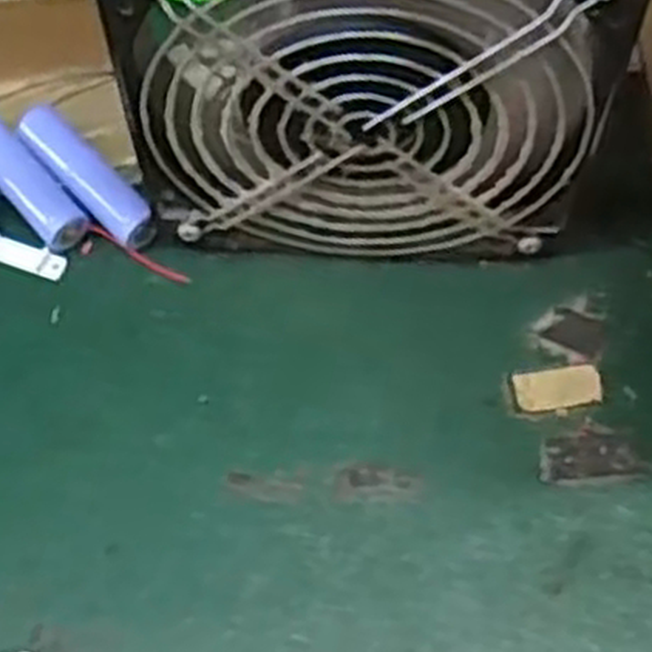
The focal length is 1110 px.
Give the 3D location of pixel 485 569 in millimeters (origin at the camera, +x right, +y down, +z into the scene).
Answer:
(52, 80, 361)

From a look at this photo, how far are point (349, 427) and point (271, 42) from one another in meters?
0.14

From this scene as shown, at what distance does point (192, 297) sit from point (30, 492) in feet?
0.30

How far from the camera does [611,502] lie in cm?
36.8

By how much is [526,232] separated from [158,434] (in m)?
0.15

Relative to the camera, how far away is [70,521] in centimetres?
37.3

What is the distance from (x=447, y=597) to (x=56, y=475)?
5.52 inches

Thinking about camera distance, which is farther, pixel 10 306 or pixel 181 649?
pixel 10 306

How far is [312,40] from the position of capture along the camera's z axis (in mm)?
319

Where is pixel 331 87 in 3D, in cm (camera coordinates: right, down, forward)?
(0.2, -7.0, 33.3)

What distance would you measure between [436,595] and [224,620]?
0.228 feet

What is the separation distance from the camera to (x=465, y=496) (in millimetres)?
372

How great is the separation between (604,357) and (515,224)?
57 millimetres

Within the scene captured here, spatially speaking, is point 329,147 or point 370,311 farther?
point 370,311

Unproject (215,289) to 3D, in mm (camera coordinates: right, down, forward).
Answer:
(-41, -13, 410)

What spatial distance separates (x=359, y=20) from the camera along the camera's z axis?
0.31 metres

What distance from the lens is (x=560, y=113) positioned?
1.105ft

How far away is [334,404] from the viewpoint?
0.39 meters

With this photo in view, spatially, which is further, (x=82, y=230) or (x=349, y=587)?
(x=82, y=230)

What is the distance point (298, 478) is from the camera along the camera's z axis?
0.38 m

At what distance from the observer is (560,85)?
1.076 feet
